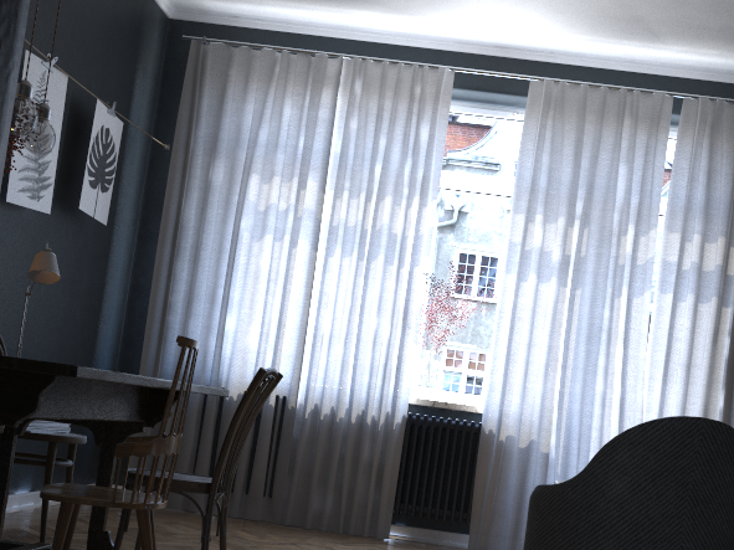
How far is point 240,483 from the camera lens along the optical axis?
6367 millimetres

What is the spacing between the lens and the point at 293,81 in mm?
6713

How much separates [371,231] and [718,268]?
79.1 inches

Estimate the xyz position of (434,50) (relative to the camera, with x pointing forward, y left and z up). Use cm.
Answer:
(680, -41, 135)

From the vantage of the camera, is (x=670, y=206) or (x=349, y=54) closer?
(x=670, y=206)

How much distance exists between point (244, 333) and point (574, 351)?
1.92 metres

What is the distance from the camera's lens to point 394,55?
22.4 ft

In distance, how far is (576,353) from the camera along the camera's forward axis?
624 cm

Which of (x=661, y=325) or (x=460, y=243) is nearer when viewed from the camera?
(x=661, y=325)

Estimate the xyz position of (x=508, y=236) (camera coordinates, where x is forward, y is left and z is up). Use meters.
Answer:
(6.42, -0.83, 0.22)

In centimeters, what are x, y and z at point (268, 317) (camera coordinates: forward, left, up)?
(650, 57, -25)

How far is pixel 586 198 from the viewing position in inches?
250

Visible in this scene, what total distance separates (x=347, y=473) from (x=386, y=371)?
24.8 inches

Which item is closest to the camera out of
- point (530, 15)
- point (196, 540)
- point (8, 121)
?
point (8, 121)

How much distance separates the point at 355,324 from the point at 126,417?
2.62 m

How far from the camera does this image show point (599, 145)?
21.0 ft

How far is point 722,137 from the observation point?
633 cm

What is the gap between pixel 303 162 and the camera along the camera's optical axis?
6.58 m

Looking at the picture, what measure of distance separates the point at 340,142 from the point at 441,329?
1281 mm

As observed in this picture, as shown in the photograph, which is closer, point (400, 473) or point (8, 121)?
point (8, 121)

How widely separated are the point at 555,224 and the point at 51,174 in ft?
9.11

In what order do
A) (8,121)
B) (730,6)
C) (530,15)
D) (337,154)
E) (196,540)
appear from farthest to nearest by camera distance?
(337,154) > (530,15) > (730,6) > (196,540) > (8,121)

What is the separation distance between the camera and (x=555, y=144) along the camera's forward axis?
6411 mm
